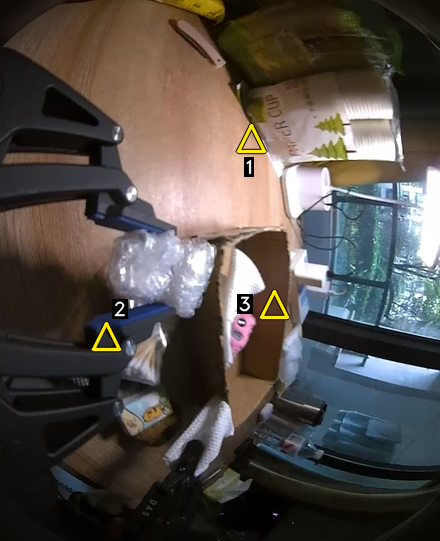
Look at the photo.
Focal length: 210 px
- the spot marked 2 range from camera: 0.069 meters.
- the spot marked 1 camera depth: 0.264 meters.
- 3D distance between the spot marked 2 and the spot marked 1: 0.309 meters.
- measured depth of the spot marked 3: 0.282 meters.
